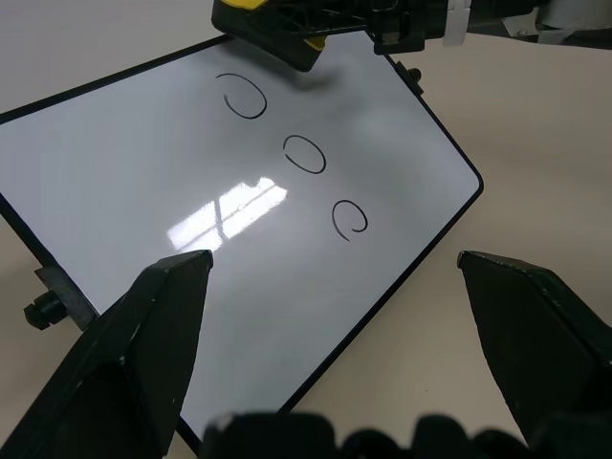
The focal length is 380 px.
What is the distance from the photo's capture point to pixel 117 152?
19.3 cm

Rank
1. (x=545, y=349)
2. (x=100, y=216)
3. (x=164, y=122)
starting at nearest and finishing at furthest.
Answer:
(x=545, y=349), (x=100, y=216), (x=164, y=122)

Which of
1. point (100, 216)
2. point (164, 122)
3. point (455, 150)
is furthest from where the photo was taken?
point (455, 150)

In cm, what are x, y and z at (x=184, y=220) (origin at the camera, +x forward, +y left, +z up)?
(19.7, 6.4, 0.6)

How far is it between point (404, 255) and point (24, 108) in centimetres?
22.6

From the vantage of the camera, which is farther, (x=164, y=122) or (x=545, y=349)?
(x=164, y=122)

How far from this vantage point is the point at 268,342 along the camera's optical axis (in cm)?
19.6

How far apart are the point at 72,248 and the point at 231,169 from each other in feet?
0.297

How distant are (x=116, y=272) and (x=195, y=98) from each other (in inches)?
4.38

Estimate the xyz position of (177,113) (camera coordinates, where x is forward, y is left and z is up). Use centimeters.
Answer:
(21.5, 7.3, 6.8)

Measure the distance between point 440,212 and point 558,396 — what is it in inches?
8.77

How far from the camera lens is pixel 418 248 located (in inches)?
10.16

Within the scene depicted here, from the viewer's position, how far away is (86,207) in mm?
179

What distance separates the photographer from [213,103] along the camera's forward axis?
8.94 inches

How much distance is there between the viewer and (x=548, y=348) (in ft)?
0.227

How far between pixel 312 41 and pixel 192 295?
182 millimetres

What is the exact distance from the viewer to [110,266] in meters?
0.176

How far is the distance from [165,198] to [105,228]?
0.106 ft

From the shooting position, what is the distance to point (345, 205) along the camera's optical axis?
244mm

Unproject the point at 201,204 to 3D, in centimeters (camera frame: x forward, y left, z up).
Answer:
(20.4, 5.6, 1.5)

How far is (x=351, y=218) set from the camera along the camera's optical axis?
0.796 ft

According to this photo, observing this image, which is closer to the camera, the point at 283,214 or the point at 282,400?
the point at 282,400
